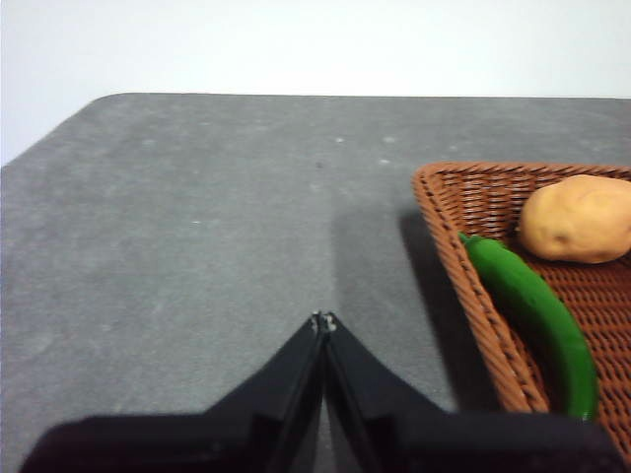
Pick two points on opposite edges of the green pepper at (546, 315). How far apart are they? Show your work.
Physical size ≈ 3.0 cm
Opposite edges: (518, 331), (565, 305)
Apparent size = √((565 − 518)² + (331 − 305)²) = 54 px
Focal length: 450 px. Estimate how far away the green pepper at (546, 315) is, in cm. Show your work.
Distance from the camera = focal length × physical size / apparent size = 450 × 3.0 / 54 = 25.0 cm
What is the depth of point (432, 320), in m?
0.306
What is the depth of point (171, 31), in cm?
67.4
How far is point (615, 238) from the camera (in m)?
0.309
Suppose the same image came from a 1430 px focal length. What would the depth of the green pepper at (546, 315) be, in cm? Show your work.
Distance from the camera = focal length × physical size / apparent size = 1430 × 3.0 / 54 = 79.4 cm
